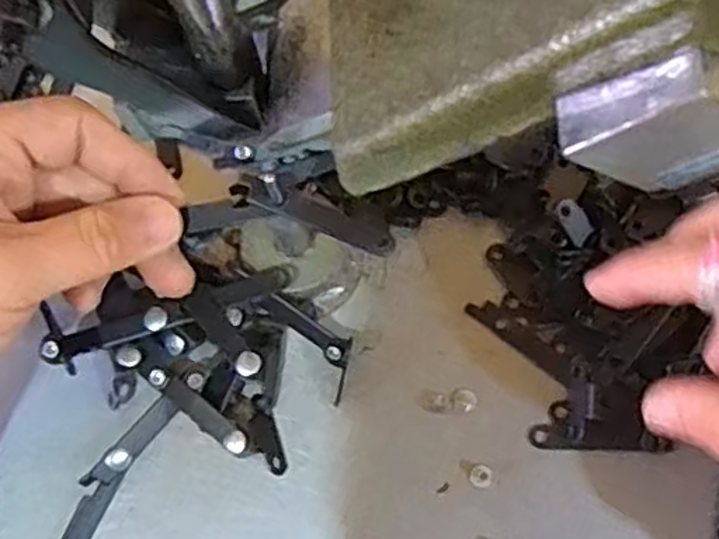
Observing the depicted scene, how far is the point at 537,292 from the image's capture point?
11.44 inches

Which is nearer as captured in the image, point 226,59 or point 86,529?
point 226,59

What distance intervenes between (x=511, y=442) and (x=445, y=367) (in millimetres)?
36

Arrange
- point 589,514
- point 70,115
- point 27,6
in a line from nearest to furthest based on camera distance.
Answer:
point 27,6, point 70,115, point 589,514

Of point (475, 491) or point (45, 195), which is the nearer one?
point (45, 195)

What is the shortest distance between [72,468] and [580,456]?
0.181m

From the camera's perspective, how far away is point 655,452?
0.276 metres

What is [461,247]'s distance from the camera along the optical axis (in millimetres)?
301

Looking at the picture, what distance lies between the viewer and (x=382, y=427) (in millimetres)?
284

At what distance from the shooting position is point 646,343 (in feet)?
0.898

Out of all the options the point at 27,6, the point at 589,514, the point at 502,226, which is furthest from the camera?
the point at 502,226

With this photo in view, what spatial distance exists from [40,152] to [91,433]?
10.3cm

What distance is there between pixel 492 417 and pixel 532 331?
1.37 inches

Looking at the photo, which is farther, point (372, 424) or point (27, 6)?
point (372, 424)

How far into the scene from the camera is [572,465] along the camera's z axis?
0.277m

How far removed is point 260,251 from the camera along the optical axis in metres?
0.294

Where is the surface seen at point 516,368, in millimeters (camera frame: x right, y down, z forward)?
(57, 36, 288)

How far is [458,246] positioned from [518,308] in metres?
0.033

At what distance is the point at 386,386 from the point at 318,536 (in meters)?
0.057

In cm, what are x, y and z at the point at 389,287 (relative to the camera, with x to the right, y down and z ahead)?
(1.1, 0.7, 29.9)

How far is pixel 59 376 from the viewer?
0.293 meters

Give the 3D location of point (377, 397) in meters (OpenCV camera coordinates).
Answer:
(0.006, 0.046, 0.286)

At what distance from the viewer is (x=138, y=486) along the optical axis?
283 mm
